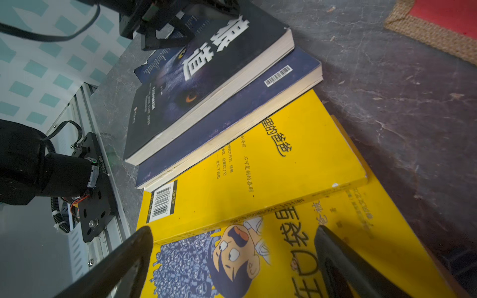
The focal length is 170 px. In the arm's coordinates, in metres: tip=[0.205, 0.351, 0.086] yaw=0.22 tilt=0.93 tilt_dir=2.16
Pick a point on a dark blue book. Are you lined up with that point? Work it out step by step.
Dark blue book: at (295, 73)
Where the gripper would land if lowered straight down: (254, 234)
Gap right in the picture: about 0.044 m
Gap up in the picture: about 0.117 m
Picture right, in the arm's axes = (cos(yaw), sin(yaw)) = (cos(0.22), sin(0.22)) = (0.976, 0.218)
Picture up, in the arm's axes = (-sin(yaw), cos(yaw)) = (-0.218, 0.976)
Move = gap right * picture right + gap up * picture up = 0.044 * (0.976, 0.218) + 0.117 * (-0.218, 0.976) = (0.017, 0.124) m
Target = tip + move = (0.205, 0.351) + (0.017, 0.124) = (0.222, 0.475) m
Distance to move = sqrt(0.017^2 + 0.124^2) = 0.125 m
Lined up (within 0.02 m)? 0.125 >= 0.02, so no
